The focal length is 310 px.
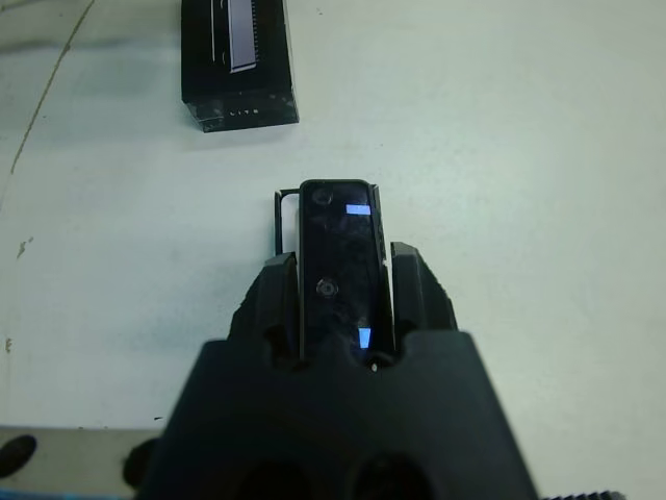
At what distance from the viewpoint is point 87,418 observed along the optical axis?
0.477ft

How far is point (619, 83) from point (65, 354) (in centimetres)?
35.1

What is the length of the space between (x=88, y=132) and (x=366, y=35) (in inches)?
6.99

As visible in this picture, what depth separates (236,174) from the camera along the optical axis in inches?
6.79

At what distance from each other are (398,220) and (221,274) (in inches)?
3.85

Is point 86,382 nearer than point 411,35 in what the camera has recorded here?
Yes

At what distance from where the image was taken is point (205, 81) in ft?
0.51

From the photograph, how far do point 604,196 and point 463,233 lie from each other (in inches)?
3.30

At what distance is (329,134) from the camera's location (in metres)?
0.18

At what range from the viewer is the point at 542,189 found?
17.2cm

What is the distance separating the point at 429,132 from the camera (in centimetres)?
17.9

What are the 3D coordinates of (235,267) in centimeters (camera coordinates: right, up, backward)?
(-5.6, 0.0, -16.1)

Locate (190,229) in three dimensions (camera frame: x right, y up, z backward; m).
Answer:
(-0.082, 0.020, -0.165)

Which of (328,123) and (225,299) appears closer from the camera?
(225,299)

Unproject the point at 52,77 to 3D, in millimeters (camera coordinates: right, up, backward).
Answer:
(-184, 120, -187)

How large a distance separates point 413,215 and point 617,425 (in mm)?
143

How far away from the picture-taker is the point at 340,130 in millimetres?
179

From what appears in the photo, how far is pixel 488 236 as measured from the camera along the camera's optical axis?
0.543 ft

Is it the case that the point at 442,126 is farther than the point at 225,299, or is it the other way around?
the point at 442,126

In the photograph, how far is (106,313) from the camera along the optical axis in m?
0.16

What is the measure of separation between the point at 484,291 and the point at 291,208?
0.347 ft
